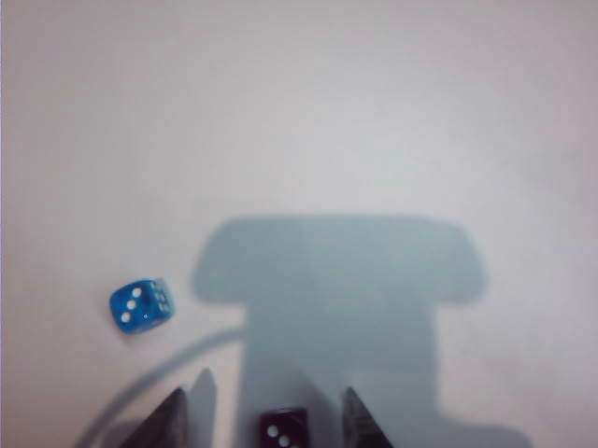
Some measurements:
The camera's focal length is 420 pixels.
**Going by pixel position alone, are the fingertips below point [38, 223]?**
Yes

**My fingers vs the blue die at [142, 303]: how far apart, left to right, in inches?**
Left by 1.4 inches

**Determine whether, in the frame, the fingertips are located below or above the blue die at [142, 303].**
Below

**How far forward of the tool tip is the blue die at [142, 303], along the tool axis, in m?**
0.025 metres

